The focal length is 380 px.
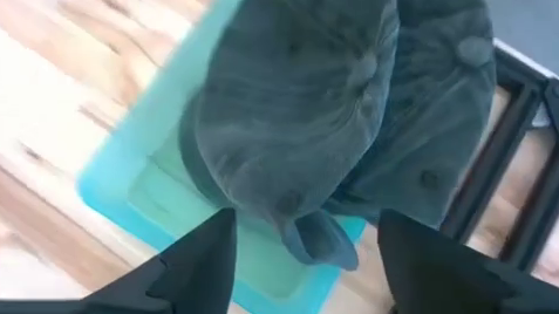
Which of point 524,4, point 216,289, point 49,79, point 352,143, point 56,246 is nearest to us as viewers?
point 216,289

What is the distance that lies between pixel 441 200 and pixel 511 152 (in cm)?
17.5

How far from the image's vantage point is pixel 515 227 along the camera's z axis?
330 mm

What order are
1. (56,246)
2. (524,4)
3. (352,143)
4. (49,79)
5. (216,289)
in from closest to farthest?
(216,289) < (352,143) < (56,246) < (49,79) < (524,4)

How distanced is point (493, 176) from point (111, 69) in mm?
354

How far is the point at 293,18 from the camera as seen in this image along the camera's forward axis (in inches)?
8.02

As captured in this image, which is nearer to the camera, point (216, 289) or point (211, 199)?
point (216, 289)

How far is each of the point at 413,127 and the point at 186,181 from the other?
0.199m

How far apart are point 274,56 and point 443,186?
0.115 m

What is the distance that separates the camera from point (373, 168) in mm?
203

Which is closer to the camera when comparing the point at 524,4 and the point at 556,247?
the point at 556,247

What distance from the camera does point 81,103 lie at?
337 millimetres

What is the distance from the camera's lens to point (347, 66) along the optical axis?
187 millimetres

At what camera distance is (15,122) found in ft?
1.080

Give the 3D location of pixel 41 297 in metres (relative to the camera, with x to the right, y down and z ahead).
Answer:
(-0.191, 0.113, 0.299)

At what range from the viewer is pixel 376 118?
174 mm

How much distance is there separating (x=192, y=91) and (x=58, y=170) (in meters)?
0.135

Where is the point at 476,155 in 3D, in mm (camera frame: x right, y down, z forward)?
(176, -2, 341)

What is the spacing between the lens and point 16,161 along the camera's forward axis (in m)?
0.322

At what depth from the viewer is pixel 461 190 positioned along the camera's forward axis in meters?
0.327

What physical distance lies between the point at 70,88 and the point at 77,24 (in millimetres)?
66

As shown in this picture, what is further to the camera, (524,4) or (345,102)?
(524,4)

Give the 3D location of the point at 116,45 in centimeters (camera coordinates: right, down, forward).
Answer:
(-15.3, -10.5, 35.2)
